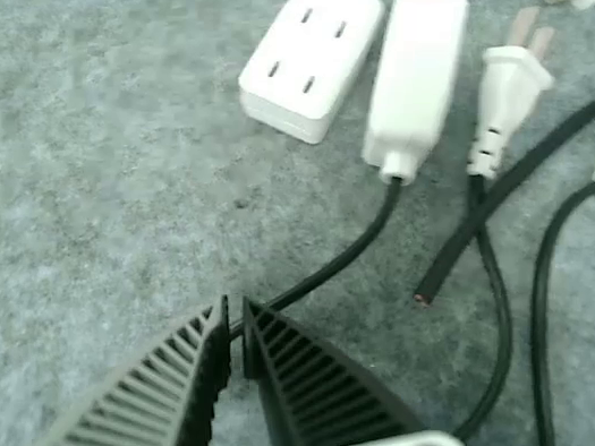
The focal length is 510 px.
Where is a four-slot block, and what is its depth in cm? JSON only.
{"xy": [311, 58], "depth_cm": 14.1}
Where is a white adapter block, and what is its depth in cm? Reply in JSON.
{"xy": [415, 69], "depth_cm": 12.8}
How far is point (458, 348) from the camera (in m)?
0.132
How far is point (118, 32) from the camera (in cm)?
15.7
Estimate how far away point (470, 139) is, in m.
0.144
